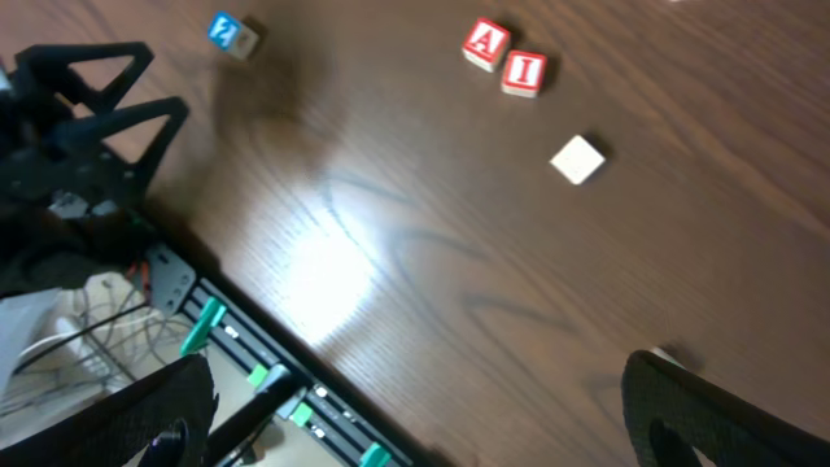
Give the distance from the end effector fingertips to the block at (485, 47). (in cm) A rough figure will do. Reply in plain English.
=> The gap from the gripper tips to the block at (485, 47) is around 33 cm.
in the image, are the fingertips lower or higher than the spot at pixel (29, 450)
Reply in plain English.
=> The fingertips are higher in the image.
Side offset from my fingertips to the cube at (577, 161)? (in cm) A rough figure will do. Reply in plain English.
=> Relative to the jaws, the side-to-side position of the cube at (577, 161) is 14 cm to the right.
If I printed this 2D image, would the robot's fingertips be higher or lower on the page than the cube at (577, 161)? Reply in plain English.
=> In the 2D image, the robot's fingertips appear lower than the cube at (577, 161).
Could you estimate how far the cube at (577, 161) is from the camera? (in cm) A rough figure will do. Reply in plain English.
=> The image puts the cube at (577, 161) at a depth of 35 cm.
